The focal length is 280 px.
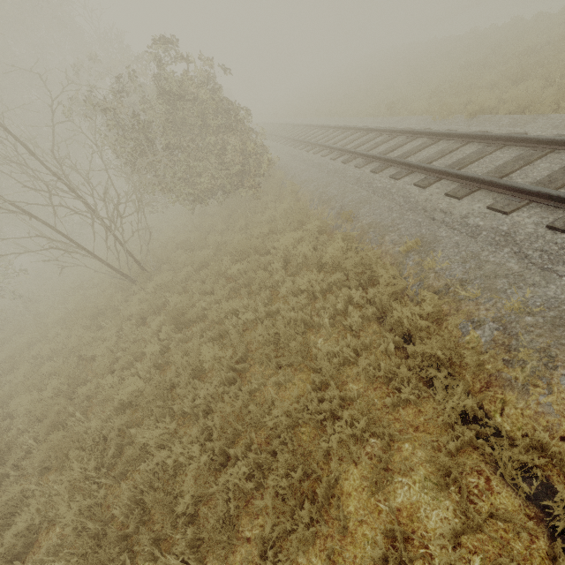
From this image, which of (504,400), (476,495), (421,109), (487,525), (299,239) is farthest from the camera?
(421,109)

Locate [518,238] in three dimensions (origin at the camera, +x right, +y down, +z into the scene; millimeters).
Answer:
(3435, -636, 4109)

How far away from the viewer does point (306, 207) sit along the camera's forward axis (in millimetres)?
9086

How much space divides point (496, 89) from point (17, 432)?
1848 cm

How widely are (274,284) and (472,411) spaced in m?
4.35

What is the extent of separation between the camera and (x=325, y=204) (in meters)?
8.26

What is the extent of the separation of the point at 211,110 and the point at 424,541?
37.4 ft

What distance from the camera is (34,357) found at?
9.02 m

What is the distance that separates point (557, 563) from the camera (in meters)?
2.16

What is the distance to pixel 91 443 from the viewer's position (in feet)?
15.4

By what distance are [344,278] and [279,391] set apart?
2507 mm

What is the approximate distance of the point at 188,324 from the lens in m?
7.05

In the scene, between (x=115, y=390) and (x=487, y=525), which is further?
(x=115, y=390)

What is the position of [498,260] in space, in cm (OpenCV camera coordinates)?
(312, -31, 409)

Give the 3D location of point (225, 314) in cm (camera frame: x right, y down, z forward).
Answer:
(-128, 72, 636)

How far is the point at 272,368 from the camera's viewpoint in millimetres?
4680

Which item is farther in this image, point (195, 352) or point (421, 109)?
point (421, 109)

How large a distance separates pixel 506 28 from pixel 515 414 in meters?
24.1

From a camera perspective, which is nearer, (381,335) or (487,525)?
(487,525)

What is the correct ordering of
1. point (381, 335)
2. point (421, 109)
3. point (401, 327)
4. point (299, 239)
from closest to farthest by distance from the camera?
point (401, 327), point (381, 335), point (299, 239), point (421, 109)

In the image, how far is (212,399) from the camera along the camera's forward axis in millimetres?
4719

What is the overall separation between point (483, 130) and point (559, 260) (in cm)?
538

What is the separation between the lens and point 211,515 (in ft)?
11.8
